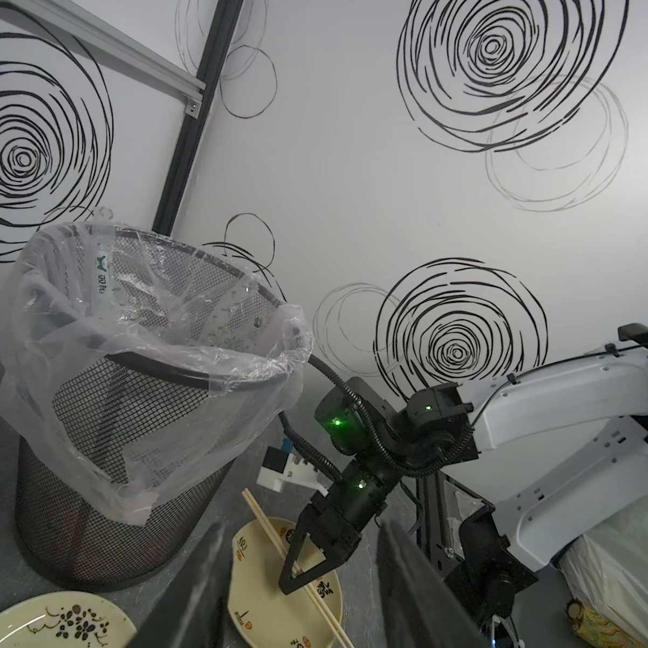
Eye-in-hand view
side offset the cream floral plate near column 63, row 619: left: 20.9 cm
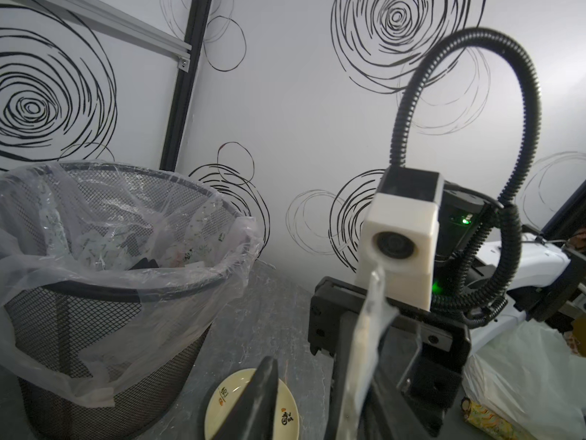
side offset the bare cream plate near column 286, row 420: left: 5.2 cm
